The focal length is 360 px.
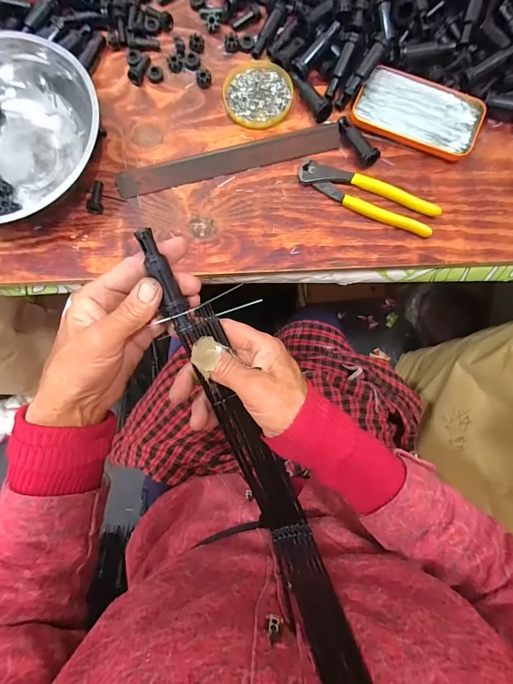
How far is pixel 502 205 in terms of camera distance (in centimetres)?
42.6

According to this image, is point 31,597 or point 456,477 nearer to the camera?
point 31,597

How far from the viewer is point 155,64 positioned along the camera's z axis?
0.45m

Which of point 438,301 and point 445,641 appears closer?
point 445,641

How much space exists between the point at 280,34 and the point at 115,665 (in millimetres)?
623

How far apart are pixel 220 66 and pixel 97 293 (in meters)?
0.38

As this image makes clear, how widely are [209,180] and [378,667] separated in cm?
45.7

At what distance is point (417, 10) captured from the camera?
40.8cm

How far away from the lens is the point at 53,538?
0.28 meters

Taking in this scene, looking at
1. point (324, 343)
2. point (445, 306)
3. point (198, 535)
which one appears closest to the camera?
point (198, 535)

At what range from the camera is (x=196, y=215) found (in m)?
0.43

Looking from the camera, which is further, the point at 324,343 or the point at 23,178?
the point at 324,343

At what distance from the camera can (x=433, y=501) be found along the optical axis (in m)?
0.28

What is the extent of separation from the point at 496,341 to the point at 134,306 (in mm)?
709

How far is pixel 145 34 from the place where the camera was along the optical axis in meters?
0.46

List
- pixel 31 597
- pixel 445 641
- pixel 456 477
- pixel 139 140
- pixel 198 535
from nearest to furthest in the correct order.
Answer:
pixel 445 641 < pixel 31 597 < pixel 198 535 < pixel 139 140 < pixel 456 477

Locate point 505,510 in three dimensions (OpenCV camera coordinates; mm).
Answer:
(509, 343, 733)

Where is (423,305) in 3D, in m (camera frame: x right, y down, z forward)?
(0.547, -0.120, 1.173)

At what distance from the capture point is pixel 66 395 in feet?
0.84

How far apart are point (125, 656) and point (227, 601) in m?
0.07

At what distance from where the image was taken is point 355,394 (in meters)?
0.55

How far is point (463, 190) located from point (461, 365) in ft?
1.51

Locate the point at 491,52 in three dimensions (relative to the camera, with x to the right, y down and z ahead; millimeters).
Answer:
(276, -340, 422)
